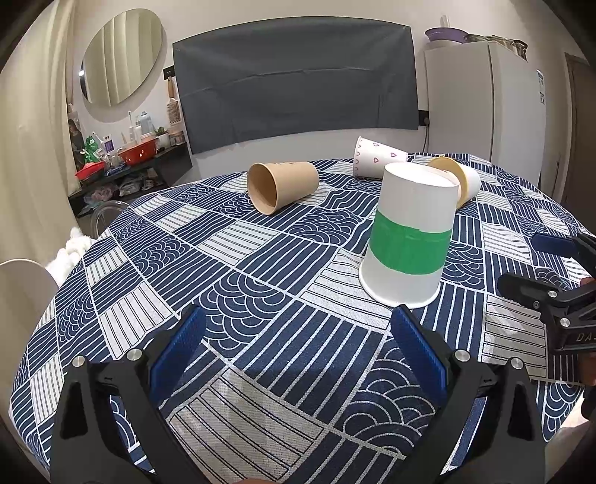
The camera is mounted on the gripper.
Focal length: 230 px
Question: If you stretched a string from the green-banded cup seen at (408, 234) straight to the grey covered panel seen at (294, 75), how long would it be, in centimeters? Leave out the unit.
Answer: 100.4

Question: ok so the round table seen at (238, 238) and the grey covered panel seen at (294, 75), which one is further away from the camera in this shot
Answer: grey covered panel

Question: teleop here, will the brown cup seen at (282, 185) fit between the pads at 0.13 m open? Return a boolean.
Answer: True

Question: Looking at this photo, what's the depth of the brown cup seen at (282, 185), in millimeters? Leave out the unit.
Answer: 274

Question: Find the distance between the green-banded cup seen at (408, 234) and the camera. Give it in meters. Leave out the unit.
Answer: 0.129

